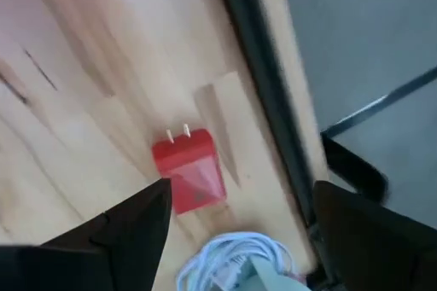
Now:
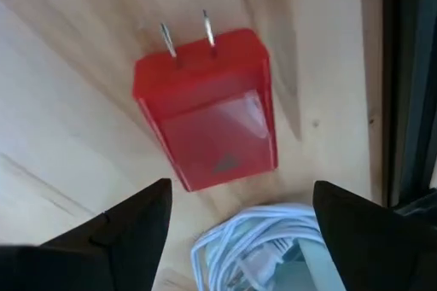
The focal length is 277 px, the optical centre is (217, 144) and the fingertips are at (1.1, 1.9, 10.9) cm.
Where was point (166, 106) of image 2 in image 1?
[169, 164]
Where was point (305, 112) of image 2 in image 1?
[240, 169]
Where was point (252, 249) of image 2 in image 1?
[220, 267]
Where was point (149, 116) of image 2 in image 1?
[160, 169]
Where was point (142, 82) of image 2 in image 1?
[156, 154]
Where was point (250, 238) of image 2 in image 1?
[218, 258]
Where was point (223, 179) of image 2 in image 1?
[198, 203]
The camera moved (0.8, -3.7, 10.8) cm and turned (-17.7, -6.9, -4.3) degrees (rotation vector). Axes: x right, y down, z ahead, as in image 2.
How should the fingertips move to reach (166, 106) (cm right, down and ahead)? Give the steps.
In image 1: (169, 164)
Lens distortion: small
Without the rotation = (169, 164) rotated by (17.7, 6.9, 4.3) degrees = (204, 75)
Disparity in x = 204 − 166 = 38 px
Pixels from centre = 204 − 217 = -13 px
Depth = (focal length × move right − pixels from centre × move ahead) ÷ disparity = (277 × 0.8 − (-13) × 10.8) ÷ 38 = (221.6 − (-140.4)) ÷ 38 = 362 ÷ 38 = 9.5 cm
Right of the camera = (x − centre x) × depth ÷ focal length = (166 − 217) × 9.5 ÷ 277 = -1.7 cm
Down from the camera = (y − centre y) × depth ÷ focal length = (106 − 144) × 9.5 ÷ 277 = -1.3 cm
Offset = (right, down, depth) − fingertips = (-1.7, -1.3, 9.5) − (1.1, 1.9, 10.9) = (-2.8, -3.2, -1.4) cm
Between the fingers? no
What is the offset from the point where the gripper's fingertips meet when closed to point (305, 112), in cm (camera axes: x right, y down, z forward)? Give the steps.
In image 1: (240, 169)
Lens distortion: small, but the point shifts too little to triangulate reliably
Estimated depth ≈ 14.1 cm
Right of the camera = (x − centre x) × depth ÷ focal length = (305 − 217) × 14.1 ÷ 277 = 4.5 cm
Down from the camera = (y − centre y) × depth ÷ focal length = (112 − 144) × 14.1 ÷ 277 = -1.6 cm
Offset = (right, down, depth) − fingertips = (4.5, -1.6, 14.1) − (1.1, 1.9, 10.9) = (3.4, -3.5, 3.2) cm
Between the fingers? no
